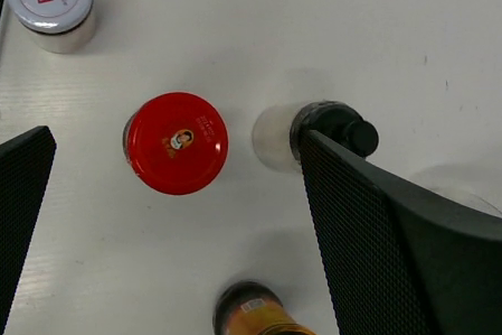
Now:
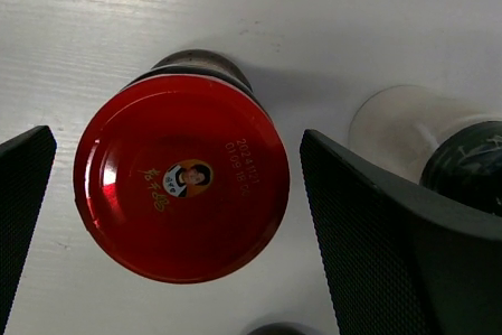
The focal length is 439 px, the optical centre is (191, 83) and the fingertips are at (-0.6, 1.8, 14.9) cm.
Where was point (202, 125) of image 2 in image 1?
[184, 113]
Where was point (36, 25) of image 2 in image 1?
[43, 108]
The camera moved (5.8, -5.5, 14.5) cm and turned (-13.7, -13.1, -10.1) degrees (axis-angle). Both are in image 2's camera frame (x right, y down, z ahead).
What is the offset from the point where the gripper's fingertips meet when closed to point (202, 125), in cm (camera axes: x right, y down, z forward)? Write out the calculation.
Match in image 1: (184, 113)
Lens distortion: small
With the camera's turn undone = (184, 113) rotated by (13.7, 13.1, 10.1) degrees = (290, 14)
Disparity in y = 14 - 125 = -111 px
Pixels from centre = 14 - 83 = -69 px
Depth = (focal length × move down - pixels from centre × move ahead) / disparity = (439 × (-5.5) - (-69) × 14.5) / (-111) = (-2414.5 - (-1000.5)) / (-111) = -1414 / (-111) = 12.7 cm
Right of the camera = (x - centre x) × depth / focal length = (202 - 191) × 12.7 / 439 = 0.3 cm
Down from the camera = (y - centre y) × depth / focal length = (125 - 83) × 12.7 / 439 = 1.2 cm
From the fingertips = (right, down, depth) - fingertips = (0.3, 1.2, 12.7) - (-0.6, 1.8, 14.9) = (0.9, -0.6, -2.2) cm
If I closed now, would that point be between the fingertips? no
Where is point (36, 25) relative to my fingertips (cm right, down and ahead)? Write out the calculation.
Match in image 1: (43, 108)
Lens distortion: small
With the camera's turn undone = (43, 108) rotated by (13.7, 13.1, 10.1) degrees = (154, -14)
Disparity in x = 154 - 36 = 118 px
Pixels from centre = 154 - 191 = -37 px
Depth = (focal length × move right - pixels from centre × move ahead) / disparity = (439 × 5.8 - (-37) × 14.5) / 118 = (2546.2 - (-536.5)) / 118 = 3082.7 / 118 = 26.1 cm
Right of the camera = (x - centre x) × depth / focal length = (36 - 191) × 26.1 / 439 = -9.2 cm
Down from the camera = (y - centre y) × depth / focal length = (25 - 83) × 26.1 / 439 = -3.4 cm
From the fingertips = (right, down, depth) - fingertips = (-9.2, -3.4, 26.1) - (-0.6, 1.8, 14.9) = (-8.6, -5.2, 11.2) cm
If I closed now, would that point be between the fingertips? no
